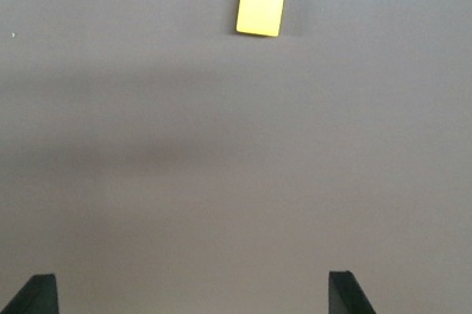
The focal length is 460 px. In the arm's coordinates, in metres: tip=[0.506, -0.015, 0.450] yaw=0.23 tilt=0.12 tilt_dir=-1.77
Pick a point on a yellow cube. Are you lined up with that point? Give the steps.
Yellow cube: pixel (259, 16)
Spot straight below the gripper: (229, 81)
Offset right in the picture ≈ 0.038 m
Offset up in the picture ≈ 0.085 m
Picture right, in the arm's axes = (cos(yaw), sin(yaw)) = (cos(0.23), sin(0.23)) = (0.974, 0.228)
Picture up, in the arm's axes = (-sin(yaw), cos(yaw)) = (-0.228, 0.974)
Move = offset right * picture right + offset up * picture up = 0.038 * (0.974, 0.228) + 0.085 * (-0.228, 0.974) = (0.018, 0.091) m
Goal = tip + move = (0.506, -0.015) + (0.018, 0.091) = (0.524, 0.076) m
Distance to move = sqrt(0.018^2 + 0.091^2) = 0.093 m
Lined up (within 0.02 m)? 0.093 >= 0.02, so no
